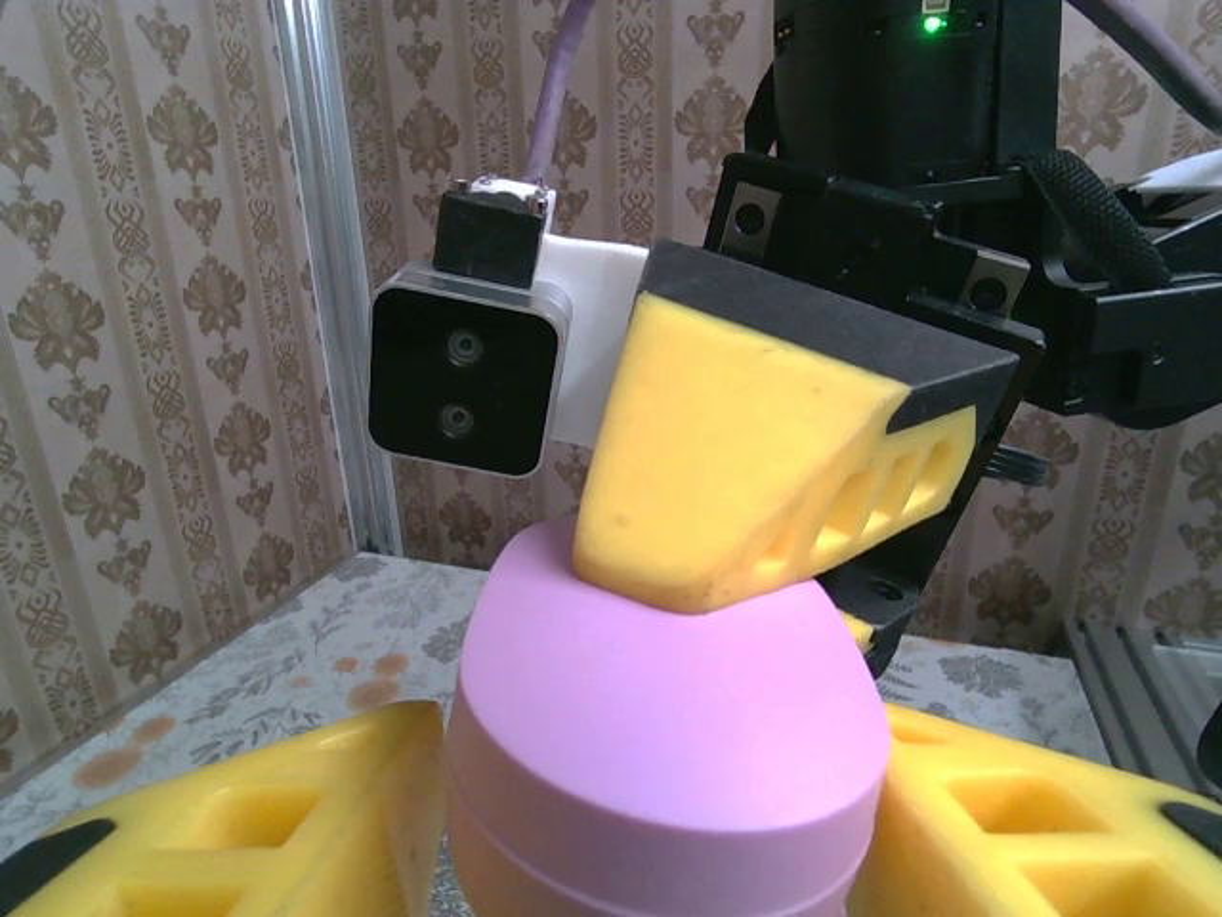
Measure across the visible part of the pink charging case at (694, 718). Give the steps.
Actual span ≈ 3.9 cm
Endpoints: (451, 718), (884, 718)
Span in the image = 884 - 451 = 433 px
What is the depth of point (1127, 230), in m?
0.191
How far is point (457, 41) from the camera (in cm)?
68.3
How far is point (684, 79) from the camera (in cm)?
63.0
